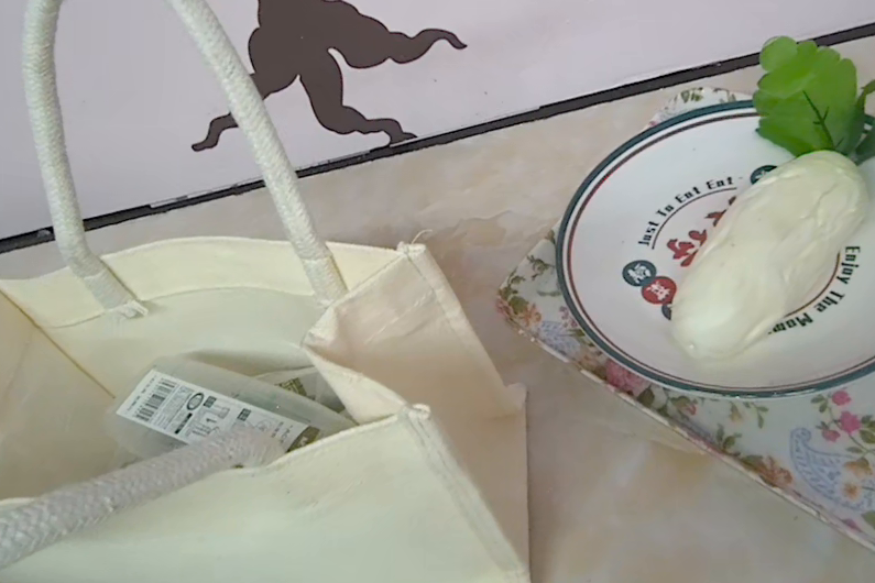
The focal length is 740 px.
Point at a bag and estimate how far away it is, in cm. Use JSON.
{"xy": [353, 552], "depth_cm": 27.3}
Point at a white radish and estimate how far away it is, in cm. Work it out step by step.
Position in the image: (764, 264)
Edge pixels: (693, 356), (846, 156)
Apparent span = √((846 - 693)² + (356 - 156)²) = 252 px
Real span ≈ 12.4 cm
Depth = focal length × real span / apparent span = 740 × 12.4 / 252 = 36.4 cm
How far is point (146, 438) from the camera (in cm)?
33.6
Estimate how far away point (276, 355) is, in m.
0.365
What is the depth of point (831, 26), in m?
0.547
